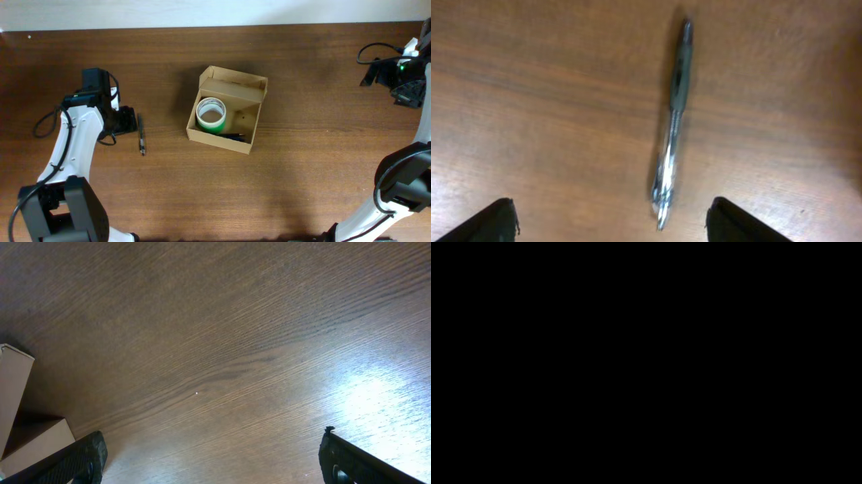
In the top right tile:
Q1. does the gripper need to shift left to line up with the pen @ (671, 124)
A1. no

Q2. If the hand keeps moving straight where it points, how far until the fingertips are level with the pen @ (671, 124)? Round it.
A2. Approx. 9 centimeters.

